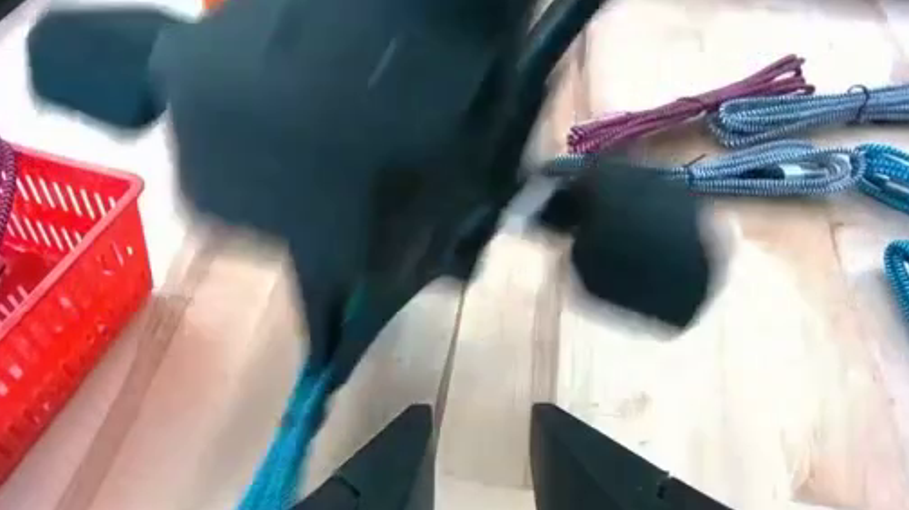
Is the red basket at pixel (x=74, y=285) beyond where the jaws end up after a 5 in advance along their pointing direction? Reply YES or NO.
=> NO
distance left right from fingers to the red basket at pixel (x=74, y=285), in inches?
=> 5.5 in to the left
